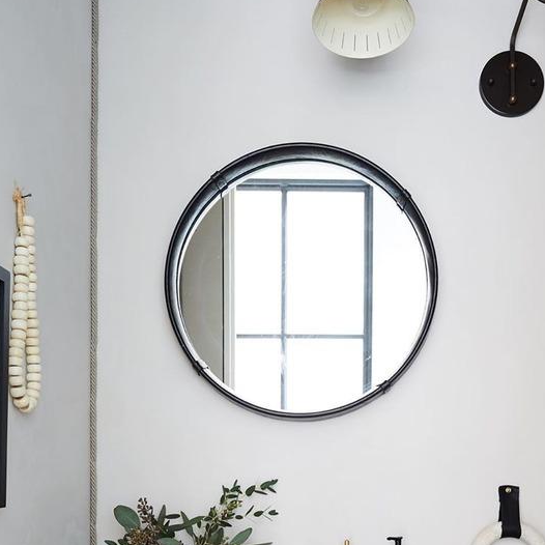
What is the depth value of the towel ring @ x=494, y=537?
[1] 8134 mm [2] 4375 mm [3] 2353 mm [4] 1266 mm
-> 3
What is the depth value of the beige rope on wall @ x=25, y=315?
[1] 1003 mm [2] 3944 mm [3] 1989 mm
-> 3
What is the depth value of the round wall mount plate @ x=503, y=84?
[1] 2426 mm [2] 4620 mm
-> 1
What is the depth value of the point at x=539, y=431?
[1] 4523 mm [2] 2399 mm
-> 2
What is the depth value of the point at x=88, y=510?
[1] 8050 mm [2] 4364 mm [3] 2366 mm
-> 3
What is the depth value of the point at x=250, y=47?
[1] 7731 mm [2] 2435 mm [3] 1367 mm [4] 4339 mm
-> 2
